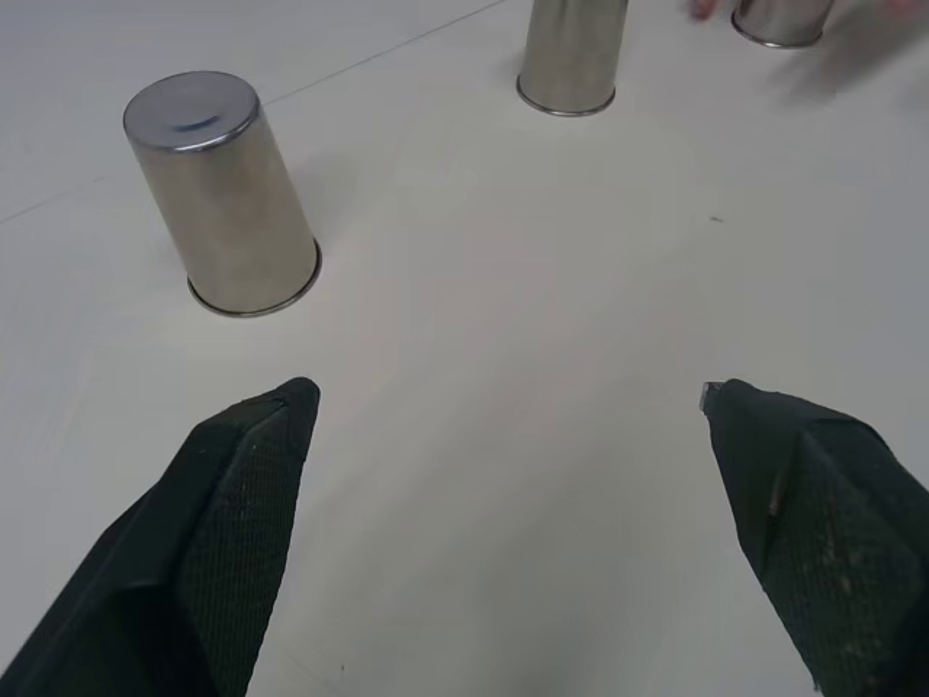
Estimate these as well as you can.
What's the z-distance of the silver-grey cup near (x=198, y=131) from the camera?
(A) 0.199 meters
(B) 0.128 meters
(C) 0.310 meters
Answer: (A) 0.199 meters
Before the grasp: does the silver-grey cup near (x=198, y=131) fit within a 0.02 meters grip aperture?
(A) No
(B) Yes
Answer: (A) No
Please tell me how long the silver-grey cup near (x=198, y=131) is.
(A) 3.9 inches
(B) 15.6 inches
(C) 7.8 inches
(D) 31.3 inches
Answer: (A) 3.9 inches
